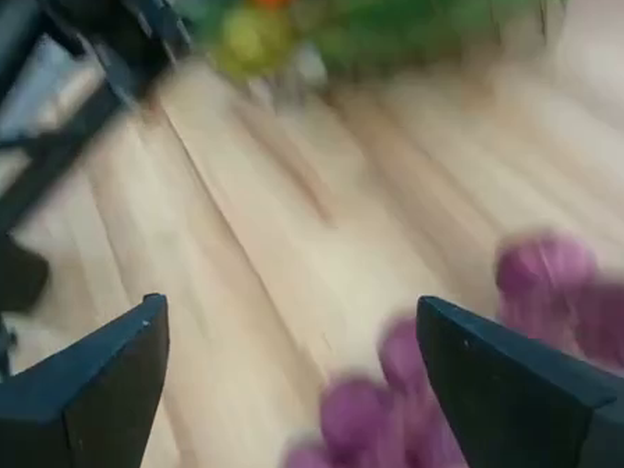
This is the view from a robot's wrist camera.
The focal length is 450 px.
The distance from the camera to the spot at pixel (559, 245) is 26 centimetres.
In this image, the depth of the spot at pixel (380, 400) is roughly 27 centimetres.
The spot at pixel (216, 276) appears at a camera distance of 41 centimetres.
